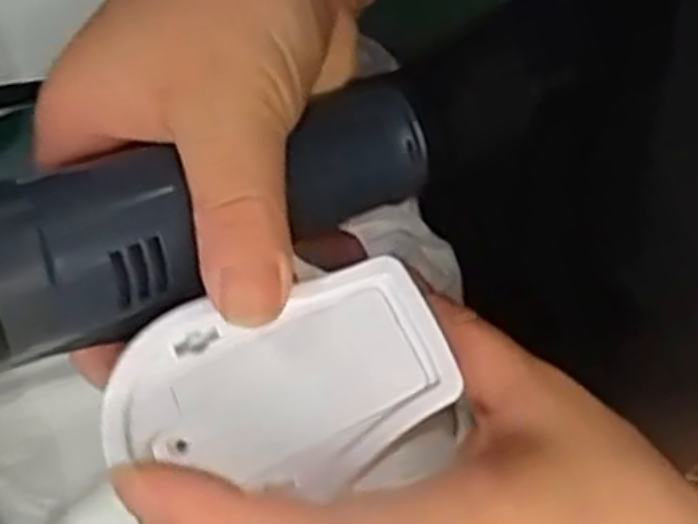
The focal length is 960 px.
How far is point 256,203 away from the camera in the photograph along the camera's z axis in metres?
0.25

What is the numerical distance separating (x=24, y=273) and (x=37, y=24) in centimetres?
24.5

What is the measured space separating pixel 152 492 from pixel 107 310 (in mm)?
64

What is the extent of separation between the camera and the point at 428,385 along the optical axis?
0.842ft

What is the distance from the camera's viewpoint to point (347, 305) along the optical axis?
0.26 m

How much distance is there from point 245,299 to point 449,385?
0.06 m

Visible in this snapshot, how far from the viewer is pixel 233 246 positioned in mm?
249

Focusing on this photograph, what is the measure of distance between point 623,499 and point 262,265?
11.2 cm

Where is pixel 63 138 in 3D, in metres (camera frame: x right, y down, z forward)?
(-0.073, -0.031, 0.274)

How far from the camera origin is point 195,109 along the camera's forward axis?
0.25 metres

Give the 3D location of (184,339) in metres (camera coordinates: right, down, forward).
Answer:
(-0.041, 0.021, 0.259)

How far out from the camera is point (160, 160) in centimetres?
27.2

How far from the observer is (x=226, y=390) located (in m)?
0.26

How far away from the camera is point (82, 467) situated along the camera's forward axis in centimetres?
39.2

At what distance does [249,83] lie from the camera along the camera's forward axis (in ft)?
0.83

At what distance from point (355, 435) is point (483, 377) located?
0.131 feet

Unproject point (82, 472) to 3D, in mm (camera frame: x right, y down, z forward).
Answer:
(-102, 84, 392)
